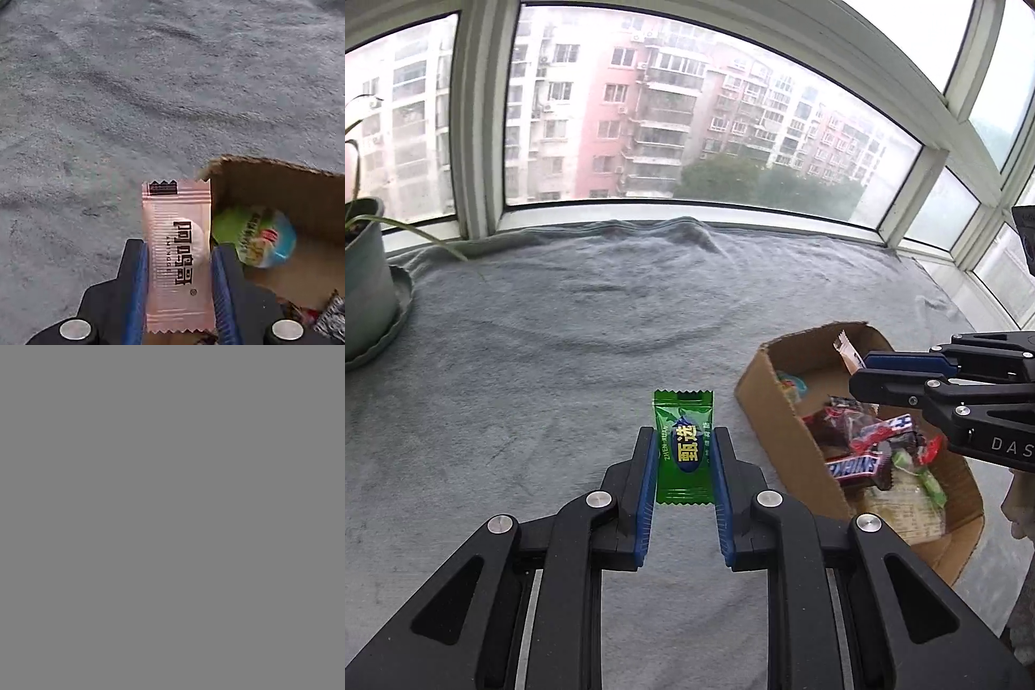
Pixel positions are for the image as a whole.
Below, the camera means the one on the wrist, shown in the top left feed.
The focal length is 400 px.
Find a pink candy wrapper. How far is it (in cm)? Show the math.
Location: (177, 256)
Edge pixels: (176, 180), (180, 332)
Apparent size = sqrt((180 - 176)**2 + (332 - 180)**2) = 152 px
Real size ~ 5.0 cm
Depth = focal length * real size / apparent size = 400 * 5.0 / 152 = 13.2 cm
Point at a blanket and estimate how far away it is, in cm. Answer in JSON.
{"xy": [238, 68], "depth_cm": 33.0}
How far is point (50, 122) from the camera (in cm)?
31.5
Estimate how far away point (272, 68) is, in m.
0.326
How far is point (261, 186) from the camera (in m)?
0.222
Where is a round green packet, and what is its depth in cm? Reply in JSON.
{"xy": [254, 236], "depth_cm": 22.1}
